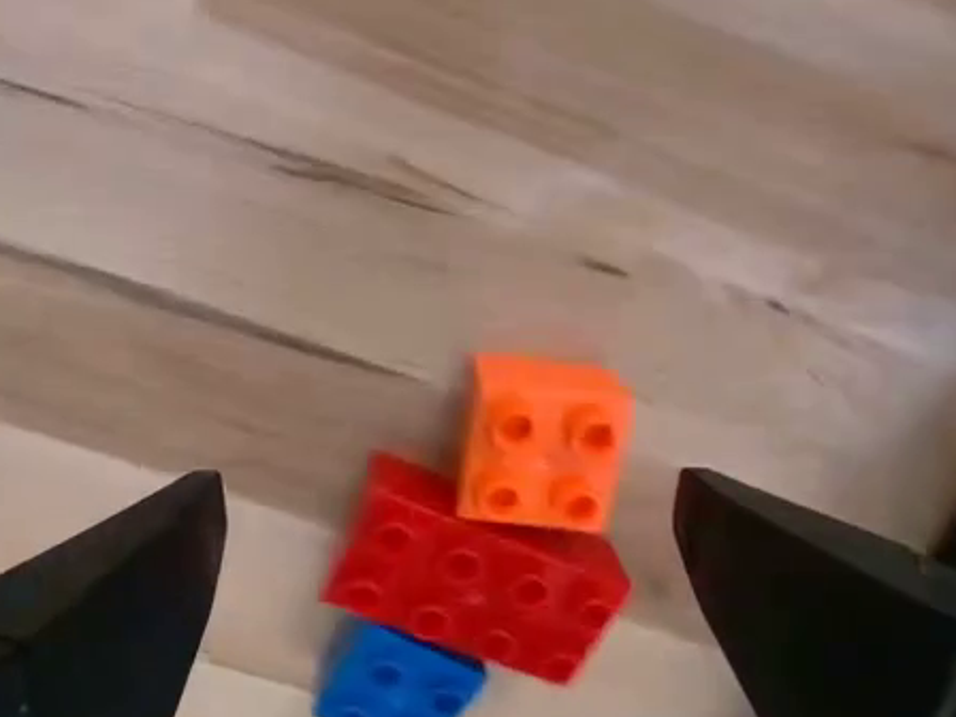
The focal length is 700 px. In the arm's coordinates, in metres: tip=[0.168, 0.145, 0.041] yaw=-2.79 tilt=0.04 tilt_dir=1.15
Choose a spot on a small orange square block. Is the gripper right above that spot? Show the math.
Small orange square block: at (547, 434)
Where the gripper would land: (446, 366)
Offset right in the picture ≈ 0.020 m
Offset up in the picture ≈ -0.006 m
Picture right, in the arm's axes = (cos(yaw), sin(yaw)) = (cos(-2.79), sin(-2.79)) = (-0.939, -0.344)
Picture up, in the arm's axes = (-sin(yaw), cos(yaw)) = (0.344, -0.939)
Move = offset right × picture right + offset up × picture up = 0.020 × (-0.939, -0.344) + (-0.006) × (0.344, -0.939) = (-0.021, -0.001) m
New position = tip + move = (0.168, 0.145) + (-0.021, -0.001) = (0.147, 0.144) m
Length of the move = √((-0.021)² + (-0.001)²) = 0.021 m
Lined up (within 0.02 m)? 0.021 ≥ 0.02, so no
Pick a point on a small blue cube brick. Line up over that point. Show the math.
Small blue cube brick: at (402, 686)
Where the gripper would land: (446, 366)
Offset right in the picture ≈ -0.008 m
Offset up in the picture ≈ -0.073 m
Picture right, in the arm's axes = (cos(yaw), sin(yaw)) = (cos(-2.79), sin(-2.79)) = (-0.939, -0.344)
Picture up, in the arm's axes = (-sin(yaw), cos(yaw)) = (0.344, -0.939)
Move = offset right × picture right + offset up × picture up = -0.008 × (-0.939, -0.344) + (-0.073) × (0.344, -0.939) = (-0.018, 0.071) m
New position = tip + move = (0.168, 0.145) + (-0.018, 0.071) = (0.150, 0.216) m
Length of the move = √((-0.018)² + 0.071²) = 0.073 m
Lined up already (within 0.02 m)? 0.073 ≥ 0.02, so no
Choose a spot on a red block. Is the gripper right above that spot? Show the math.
Red block: at (504, 592)
Where the gripper would land: (446, 366)
Offset right in the picture ≈ 0.014 m
Offset up in the picture ≈ -0.043 m
Picture right, in the arm's axes = (cos(yaw), sin(yaw)) = (cos(-2.79), sin(-2.79)) = (-0.939, -0.344)
Picture up, in the arm's axes = (-sin(yaw), cos(yaw)) = (0.344, -0.939)
Move = offset right × picture right + offset up × picture up = 0.014 × (-0.939, -0.344) + (-0.043) × (0.344, -0.939) = (-0.028, 0.036) m
New position = tip + move = (0.168, 0.145) + (-0.028, 0.036) = (0.140, 0.181) m
Length of the move = √((-0.028)² + 0.036²) = 0.046 m
Lined up (within 0.02 m)? 0.046 ≥ 0.02, so no
